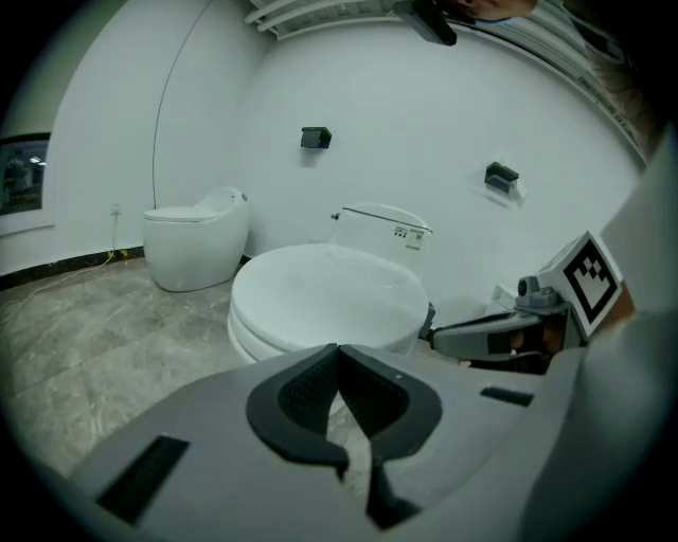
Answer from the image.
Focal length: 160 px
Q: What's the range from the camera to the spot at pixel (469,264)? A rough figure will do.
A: 0.75 meters
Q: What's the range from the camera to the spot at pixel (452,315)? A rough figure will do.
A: 0.83 meters
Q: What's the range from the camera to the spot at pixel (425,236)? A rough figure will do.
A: 0.53 meters
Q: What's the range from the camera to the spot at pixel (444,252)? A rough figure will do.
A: 0.80 meters
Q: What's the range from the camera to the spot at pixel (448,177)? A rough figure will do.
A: 0.71 meters
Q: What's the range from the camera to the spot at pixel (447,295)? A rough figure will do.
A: 0.83 meters
